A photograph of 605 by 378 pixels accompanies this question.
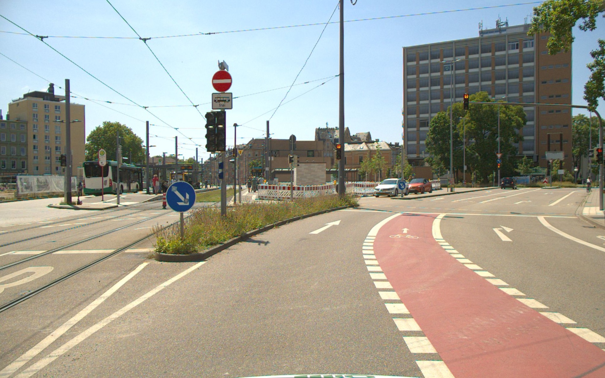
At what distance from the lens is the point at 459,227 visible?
55.9 feet

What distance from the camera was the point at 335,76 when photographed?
27920 millimetres

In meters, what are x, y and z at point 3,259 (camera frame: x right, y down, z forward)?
(-5.98, 1.38, 10.00)

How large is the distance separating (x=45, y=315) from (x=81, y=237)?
29.4ft

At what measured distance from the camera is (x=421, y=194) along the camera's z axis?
41941mm

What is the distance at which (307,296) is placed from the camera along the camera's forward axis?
689 centimetres

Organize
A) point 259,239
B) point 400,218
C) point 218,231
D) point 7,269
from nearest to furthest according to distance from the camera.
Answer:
point 7,269 → point 218,231 → point 259,239 → point 400,218

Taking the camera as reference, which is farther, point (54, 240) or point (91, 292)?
point (54, 240)

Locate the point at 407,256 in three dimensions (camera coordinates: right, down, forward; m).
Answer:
(2.08, 1.39, 10.57)

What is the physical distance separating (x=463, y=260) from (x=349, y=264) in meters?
2.46

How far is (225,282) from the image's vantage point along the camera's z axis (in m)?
7.81

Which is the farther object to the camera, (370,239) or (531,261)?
(370,239)

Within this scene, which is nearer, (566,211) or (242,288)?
(242,288)

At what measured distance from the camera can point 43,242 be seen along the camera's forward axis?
1312cm

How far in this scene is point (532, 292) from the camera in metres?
7.30

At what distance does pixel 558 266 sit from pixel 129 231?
1178 cm

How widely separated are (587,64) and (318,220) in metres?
13.4

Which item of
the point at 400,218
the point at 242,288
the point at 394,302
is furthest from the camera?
the point at 400,218

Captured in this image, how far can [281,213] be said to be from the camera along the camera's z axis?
1810 centimetres

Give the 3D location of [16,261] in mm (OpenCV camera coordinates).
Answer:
(-5647, 1391, 9870)

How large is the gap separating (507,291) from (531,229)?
34.6ft

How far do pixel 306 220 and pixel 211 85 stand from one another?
6909mm

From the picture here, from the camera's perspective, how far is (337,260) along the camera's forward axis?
9.92 meters
